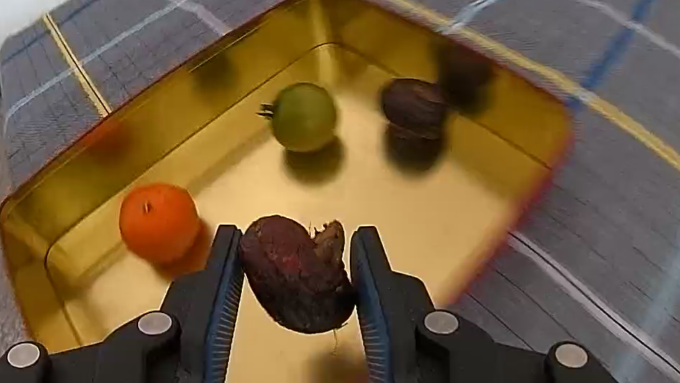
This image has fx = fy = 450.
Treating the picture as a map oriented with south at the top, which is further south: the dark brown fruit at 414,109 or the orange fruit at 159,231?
the dark brown fruit
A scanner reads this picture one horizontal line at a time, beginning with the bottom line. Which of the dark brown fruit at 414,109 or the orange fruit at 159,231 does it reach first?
the orange fruit
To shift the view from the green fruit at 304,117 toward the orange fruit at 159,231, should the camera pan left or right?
left
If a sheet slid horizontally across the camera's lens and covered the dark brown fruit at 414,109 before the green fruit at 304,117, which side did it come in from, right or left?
right
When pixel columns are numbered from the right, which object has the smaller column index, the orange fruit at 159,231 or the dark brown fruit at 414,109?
the dark brown fruit
